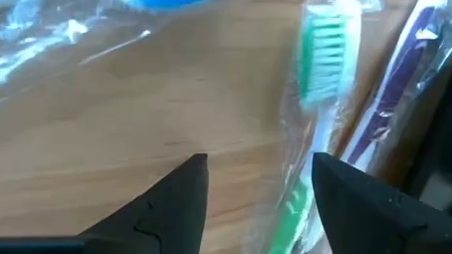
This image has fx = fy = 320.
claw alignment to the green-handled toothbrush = right 0.017 m; up 0.045 m
